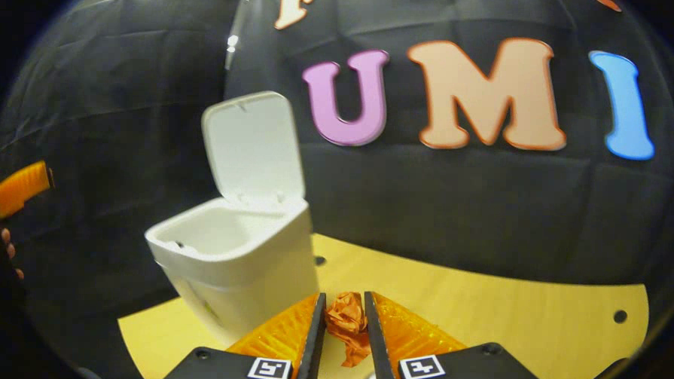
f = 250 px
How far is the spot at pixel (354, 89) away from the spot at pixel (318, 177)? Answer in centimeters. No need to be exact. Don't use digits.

Thirty-four centimetres

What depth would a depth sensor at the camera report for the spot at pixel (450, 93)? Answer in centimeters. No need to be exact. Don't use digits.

Forty-eight centimetres

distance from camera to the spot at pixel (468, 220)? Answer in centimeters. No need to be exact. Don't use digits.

Fifty-three centimetres

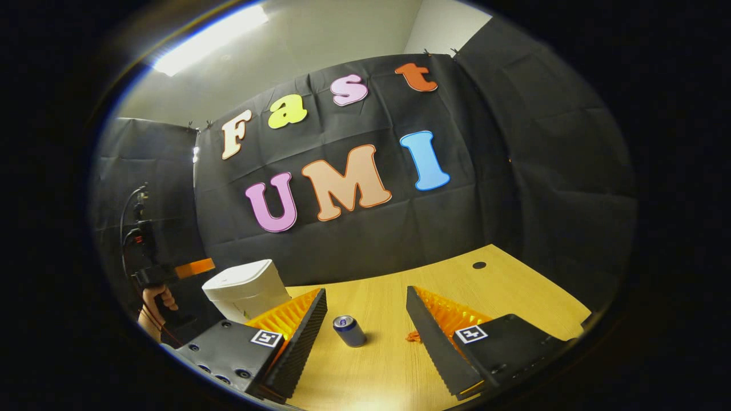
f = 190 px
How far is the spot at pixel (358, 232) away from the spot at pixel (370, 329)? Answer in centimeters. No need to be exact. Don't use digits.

Forty-six centimetres

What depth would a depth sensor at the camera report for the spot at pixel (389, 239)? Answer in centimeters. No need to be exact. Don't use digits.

Seventy-eight centimetres

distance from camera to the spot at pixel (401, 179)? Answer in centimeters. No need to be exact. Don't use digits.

Seventy-three centimetres

